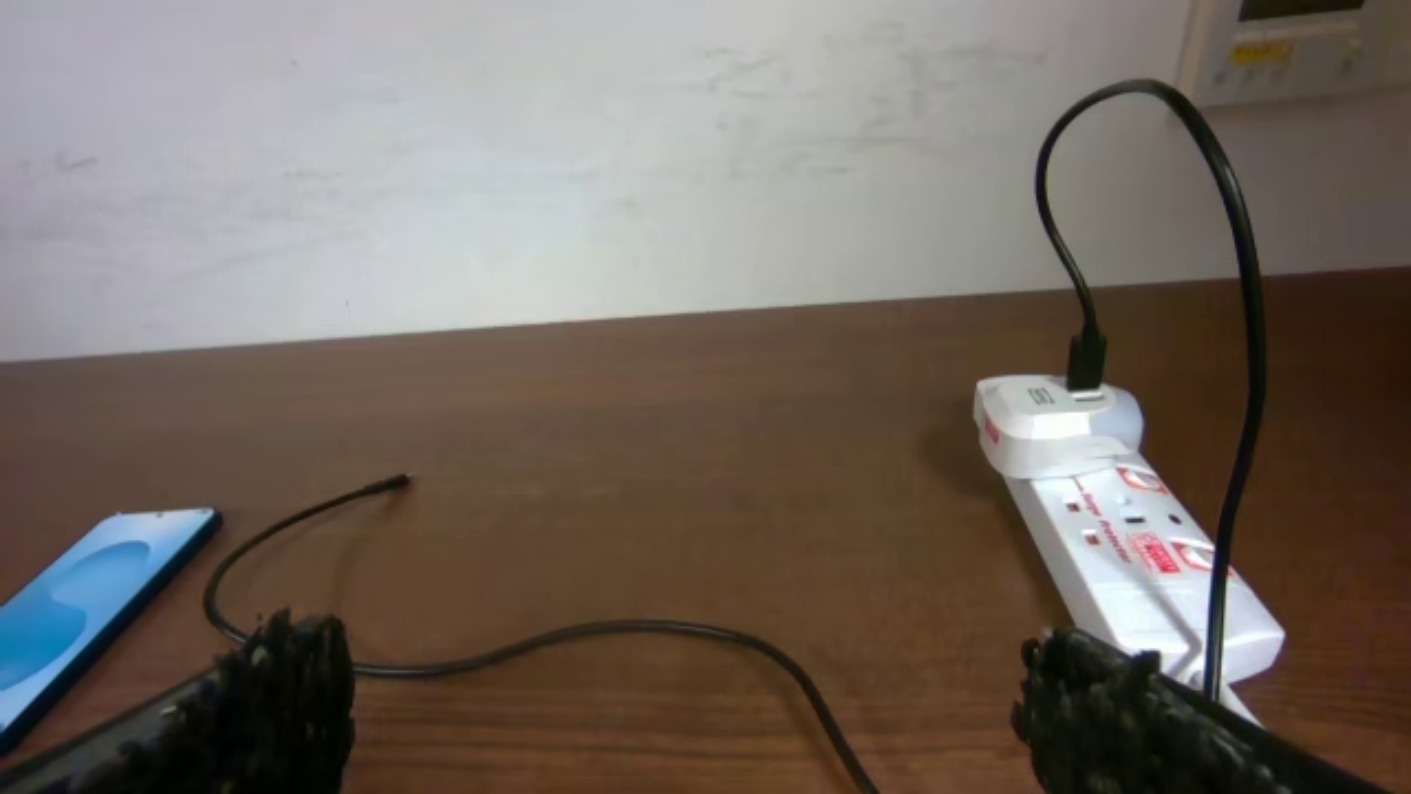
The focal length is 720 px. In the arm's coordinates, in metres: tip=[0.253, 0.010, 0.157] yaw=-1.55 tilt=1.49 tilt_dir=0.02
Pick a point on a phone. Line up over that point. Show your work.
Phone: pixel (80, 603)
Spot straight below the gripper: below the image
Offset right in the image ≈ -0.331 m
Offset up in the image ≈ 0.194 m
Image right, in the arm's axes = (cos(yaw), sin(yaw)) = (cos(-1.55), sin(-1.55)) = (0.021, -1.000)
Image up, in the arm's axes = (-sin(yaw), cos(yaw)) = (1.000, 0.021)
Move = offset right * image right + offset up * image up = -0.331 * (0.021, -1.000) + 0.194 * (1.000, 0.021) = (0.187, 0.335) m
New position = tip + move = (0.253, 0.010) + (0.187, 0.335) = (0.440, 0.345) m
Distance to move = sqrt(0.187^2 + 0.335^2) = 0.384 m
Lined up already (within 0.02 m)? 0.384 >= 0.02, so no
